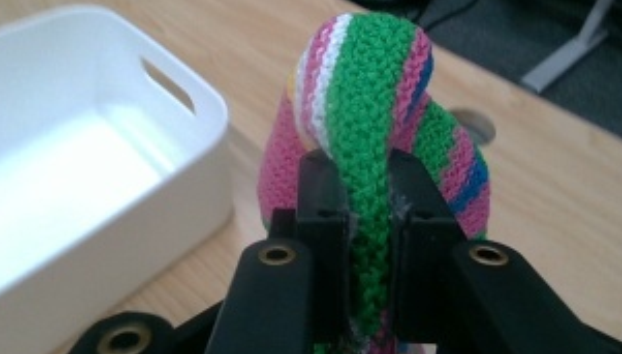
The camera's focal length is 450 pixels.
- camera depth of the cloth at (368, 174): 9 centimeters
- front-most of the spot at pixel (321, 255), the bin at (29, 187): The spot at pixel (321, 255)
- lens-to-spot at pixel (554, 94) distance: 142 centimeters
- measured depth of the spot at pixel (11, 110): 35 centimeters
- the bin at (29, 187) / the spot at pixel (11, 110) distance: 6 centimeters
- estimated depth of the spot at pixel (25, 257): 31 centimeters
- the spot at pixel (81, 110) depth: 39 centimeters
